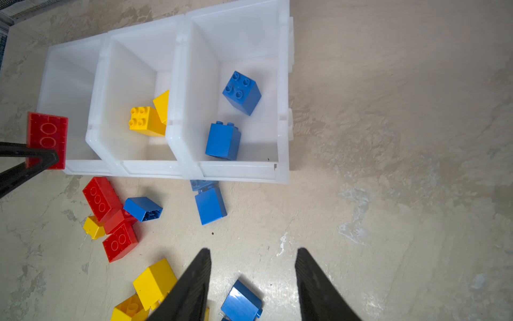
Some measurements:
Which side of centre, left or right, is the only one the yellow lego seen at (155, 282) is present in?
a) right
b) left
b) left
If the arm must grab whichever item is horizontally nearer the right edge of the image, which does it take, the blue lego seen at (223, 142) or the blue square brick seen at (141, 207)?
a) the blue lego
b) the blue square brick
a) the blue lego
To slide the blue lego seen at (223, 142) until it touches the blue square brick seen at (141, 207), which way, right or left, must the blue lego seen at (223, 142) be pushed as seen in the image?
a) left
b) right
a) left
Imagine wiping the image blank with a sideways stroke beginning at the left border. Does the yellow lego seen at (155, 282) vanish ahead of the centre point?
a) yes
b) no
a) yes
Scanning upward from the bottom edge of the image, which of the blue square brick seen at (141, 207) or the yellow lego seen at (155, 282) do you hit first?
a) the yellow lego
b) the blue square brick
a) the yellow lego
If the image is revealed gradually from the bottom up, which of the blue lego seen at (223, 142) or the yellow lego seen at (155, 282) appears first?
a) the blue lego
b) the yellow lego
b) the yellow lego
